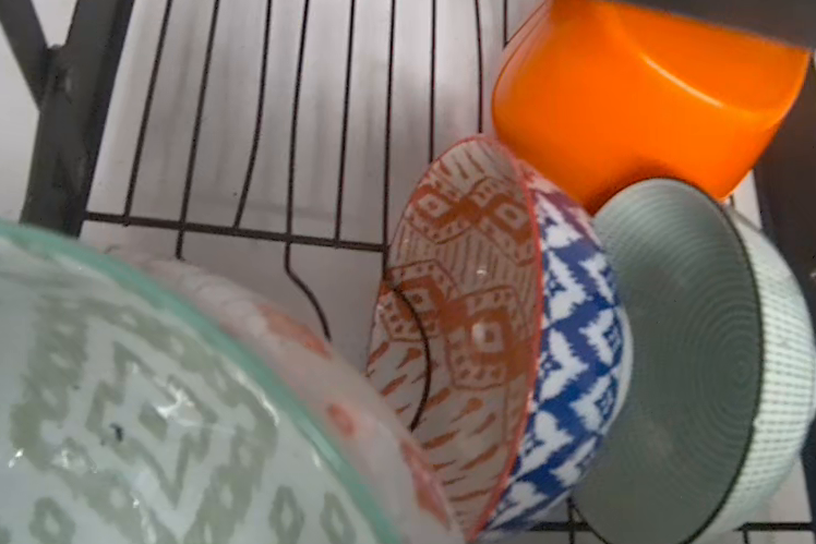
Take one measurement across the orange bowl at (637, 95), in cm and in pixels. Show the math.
Physical size ≈ 10.3 cm
Edges: (498, 77), (765, 147)
Size in the image = √((765 - 498)² + (147 - 77)²) = 276 px
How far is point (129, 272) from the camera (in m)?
0.080
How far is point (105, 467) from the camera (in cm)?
12.8
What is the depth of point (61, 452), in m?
0.127
